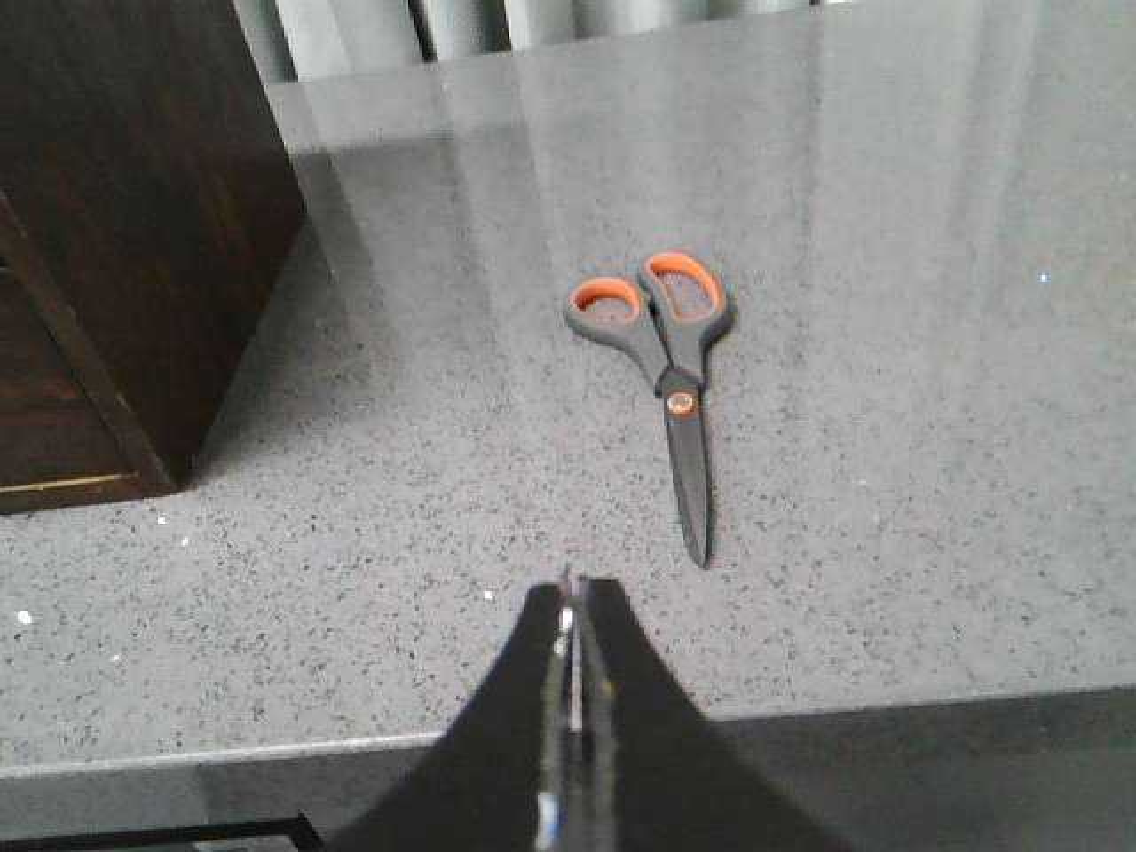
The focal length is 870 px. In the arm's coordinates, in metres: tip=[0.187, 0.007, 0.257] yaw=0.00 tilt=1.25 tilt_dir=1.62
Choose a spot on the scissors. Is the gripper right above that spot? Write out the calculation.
Scissors: at (668, 364)
Where the gripper would land: below the image
Gap right in the image ≈ 0.024 m
Gap up in the image ≈ 0.235 m
Image right, in the arm's axes = (cos(yaw), sin(yaw)) = (cos(0.00), sin(0.00)) = (1.000, 0.000)
Image up, in the arm's axes = (-sin(yaw), cos(yaw)) = (0.000, 1.000)
Move = gap right × image right + gap up × image up = 0.024 × (1.000, 0.000) + 0.235 × (0.000, 1.000) = (0.024, 0.235) m
Target = tip + move = (0.187, 0.007) + (0.024, 0.235) = (0.211, 0.242) m
Distance to move = √(0.024² + 0.235²) = 0.236 m
Lined up (within 0.02 m)? 0.236 ≥ 0.02, so no
